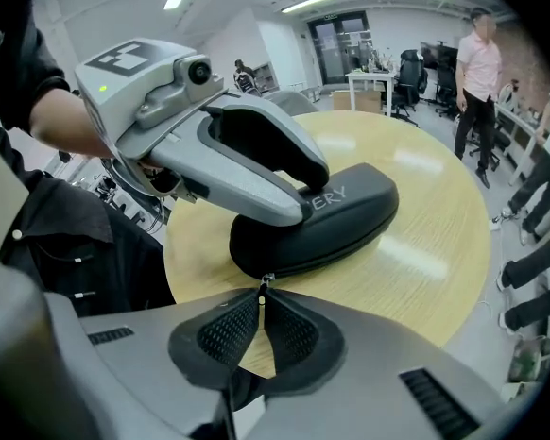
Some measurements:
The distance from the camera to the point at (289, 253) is 11.4cm.
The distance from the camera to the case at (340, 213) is 10.9cm.
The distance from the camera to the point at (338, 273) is 12.5cm.
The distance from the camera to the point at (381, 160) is 19.5cm.
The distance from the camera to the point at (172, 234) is 23.3cm.
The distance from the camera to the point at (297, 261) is 11.4cm.
